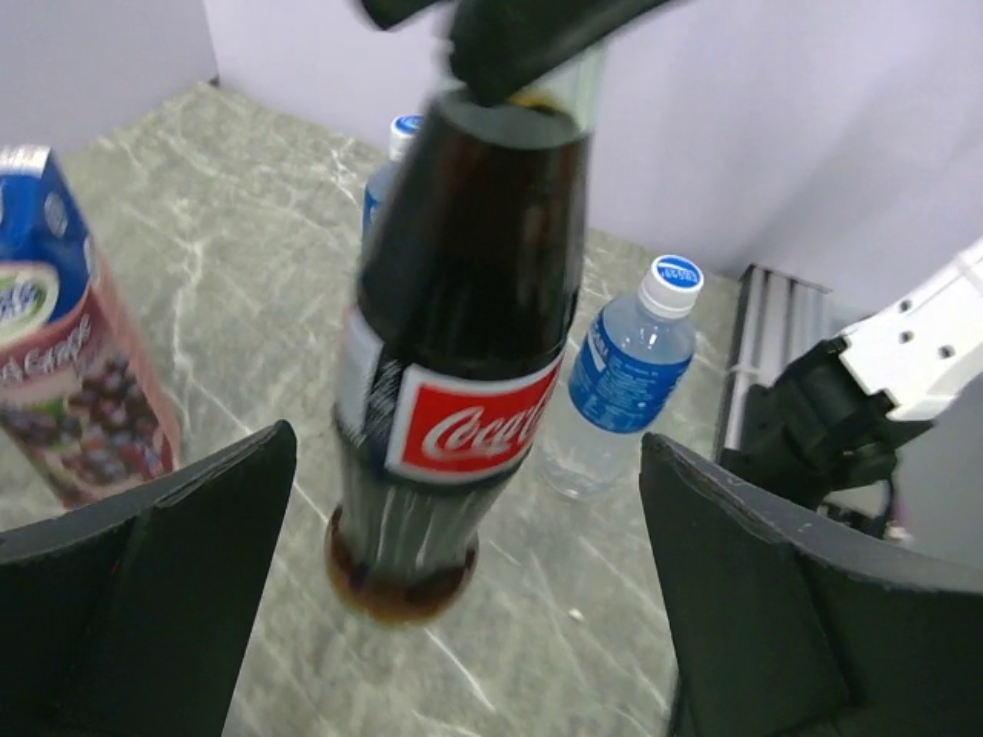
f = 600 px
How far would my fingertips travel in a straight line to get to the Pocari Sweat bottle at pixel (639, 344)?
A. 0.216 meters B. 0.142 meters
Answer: A.
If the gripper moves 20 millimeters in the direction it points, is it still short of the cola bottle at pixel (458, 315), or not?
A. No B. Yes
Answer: A.
